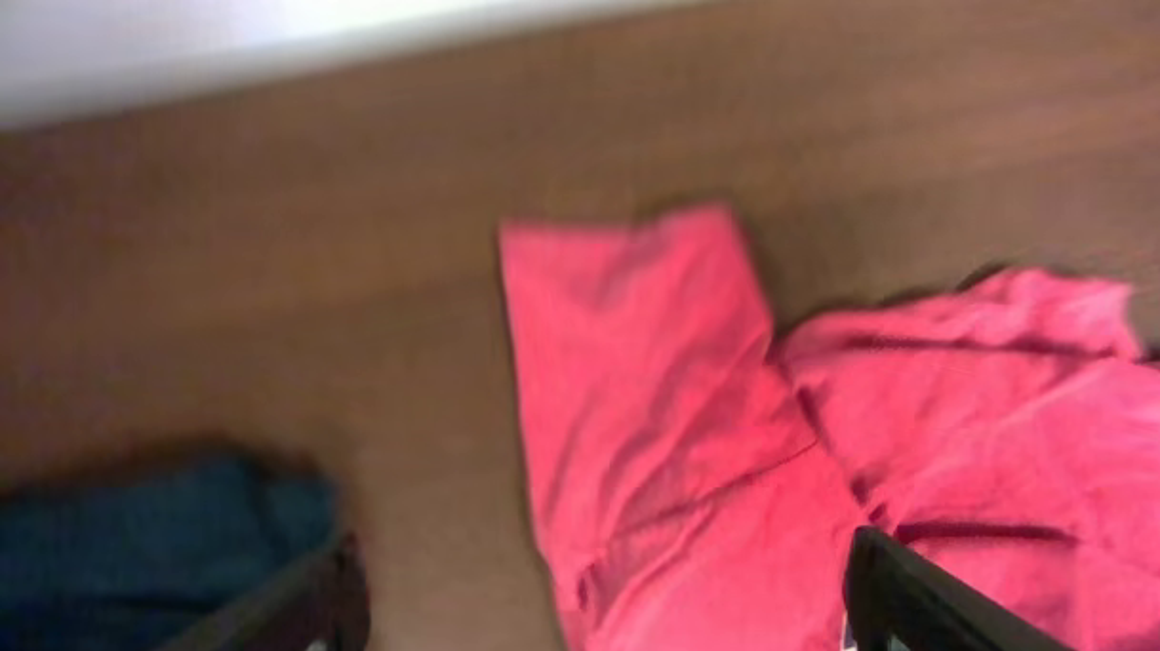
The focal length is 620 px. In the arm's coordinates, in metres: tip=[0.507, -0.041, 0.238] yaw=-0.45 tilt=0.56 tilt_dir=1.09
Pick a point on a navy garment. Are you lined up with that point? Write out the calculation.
Navy garment: pixel (134, 554)
Where the gripper would land: (599, 449)
Gap right in the picture ≈ -0.230 m
Gap up in the picture ≈ -0.052 m
Picture right, in the arm's axes = (cos(yaw), sin(yaw)) = (cos(-0.45), sin(-0.45)) = (0.900, -0.435)
Picture up, in the arm's axes = (-sin(yaw), cos(yaw)) = (0.435, 0.900)
Move = gap right × picture right + gap up × picture up = -0.230 × (0.900, -0.435) + (-0.052) × (0.435, 0.900) = (-0.230, 0.053) m
Goal = tip + move = (0.507, -0.041) + (-0.230, 0.053) = (0.277, 0.012) m
Length of the move = √((-0.230)² + 0.053²) = 0.236 m
Lined up (within 0.02 m)? 0.236 ≥ 0.02, so no
